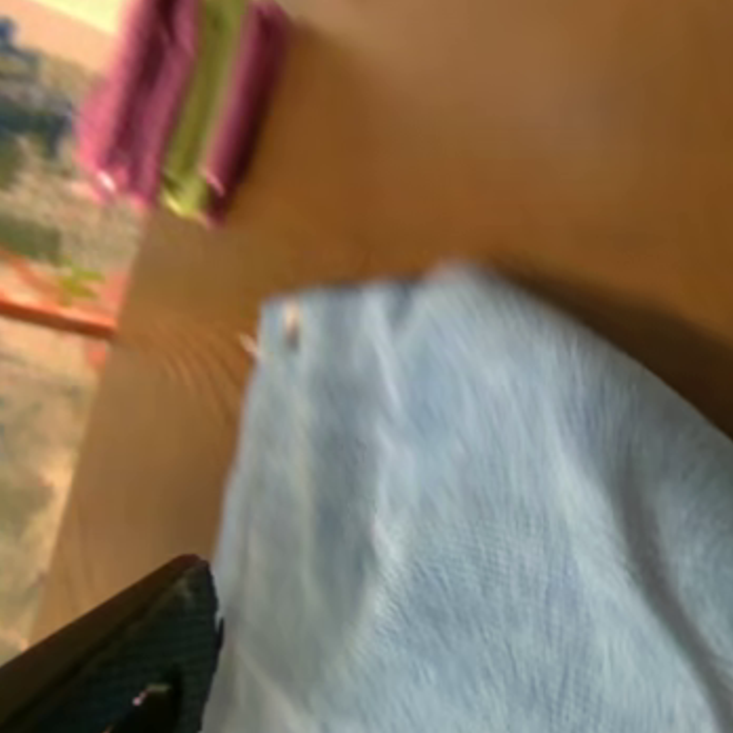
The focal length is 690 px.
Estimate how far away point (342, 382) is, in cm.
24.5
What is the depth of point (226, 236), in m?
0.458
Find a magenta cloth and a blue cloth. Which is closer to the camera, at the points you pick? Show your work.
Magenta cloth: at (131, 108), depth ~ 44.0 cm
Blue cloth: at (521, 563), depth ~ 14.9 cm
Comparison: 14.9 < 44.0
Closer: blue cloth
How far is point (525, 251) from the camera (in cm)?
17.7
